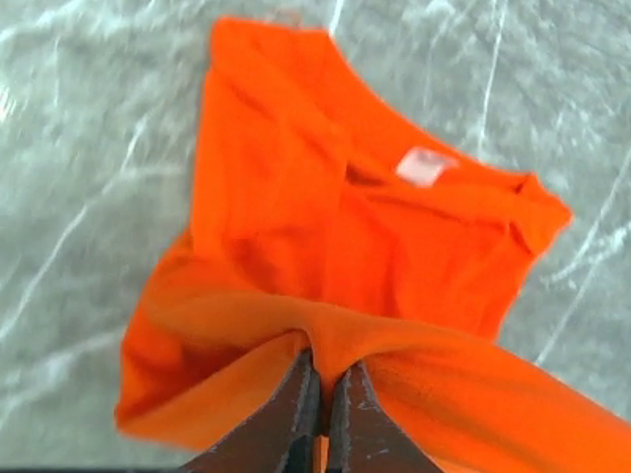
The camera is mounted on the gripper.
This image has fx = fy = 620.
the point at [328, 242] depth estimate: 32.5 cm.
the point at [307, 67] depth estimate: 31.9 cm.
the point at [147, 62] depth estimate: 29.4 cm.
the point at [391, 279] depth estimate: 35.2 cm.
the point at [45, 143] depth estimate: 27.9 cm.
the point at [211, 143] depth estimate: 29.6 cm.
